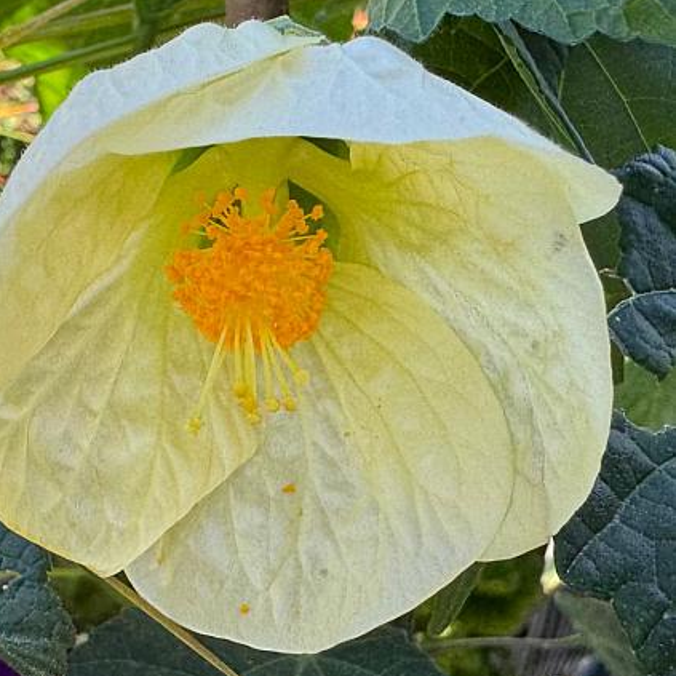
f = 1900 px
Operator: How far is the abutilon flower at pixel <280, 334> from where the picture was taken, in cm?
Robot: 19.8
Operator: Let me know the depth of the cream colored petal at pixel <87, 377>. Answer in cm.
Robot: 19.1
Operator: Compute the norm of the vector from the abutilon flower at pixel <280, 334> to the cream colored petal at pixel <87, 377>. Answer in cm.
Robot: 2.1
